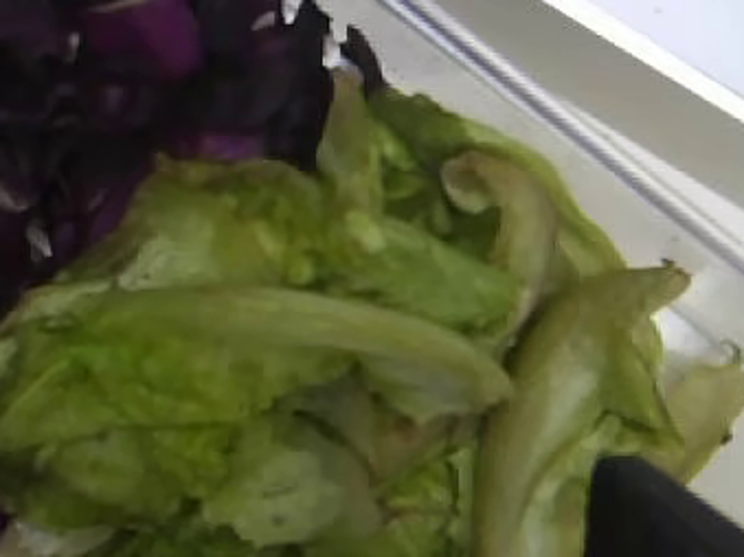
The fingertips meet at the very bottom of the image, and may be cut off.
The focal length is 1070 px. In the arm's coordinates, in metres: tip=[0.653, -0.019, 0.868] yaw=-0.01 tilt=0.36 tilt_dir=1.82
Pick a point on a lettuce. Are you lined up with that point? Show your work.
Lettuce: pixel (317, 430)
Spot straight below the gripper: (263, 431)
Offset right in the picture ≈ 0.009 m
Offset up in the picture ≈ -0.001 m
Picture right, in the arm's axes = (cos(yaw), sin(yaw)) = (cos(-0.01), sin(-0.01)) = (1.000, -0.010)
Picture up, in the arm's axes = (-sin(yaw), cos(yaw)) = (0.010, 1.000)
Move = offset right × picture right + offset up × picture up = 0.009 × (1.000, -0.010) + (-0.001) × (0.010, 1.000) = (0.009, -0.001) m
New position = tip + move = (0.653, -0.019) + (0.009, -0.001) = (0.662, -0.020) m
Distance to move = √(0.009² + (-0.001)²) = 0.009 m
Lined up (within 0.02 m)? 0.009 < 0.02, so yes
